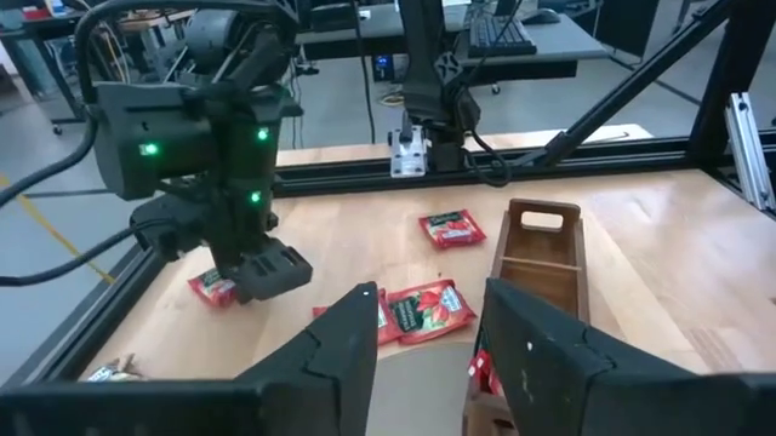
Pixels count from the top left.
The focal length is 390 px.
**Question:** Where does the wooden tray at (540, 250) sit laterally compared with the fingertips, in inches?
**Answer:** right: 5.9

**Question:** The red tea sachet at (214, 288) sits on which side of the fingers, left or right?
**Answer:** left

**Question:** I want to know how far the red tea sachet at (214, 288) is from the camera. In inches, please.
**Answer:** 17.0

**Question:** What distance along the pointing axis separates the jaws from the wooden tray at (540, 250), in inches?
**Answer:** 11.5

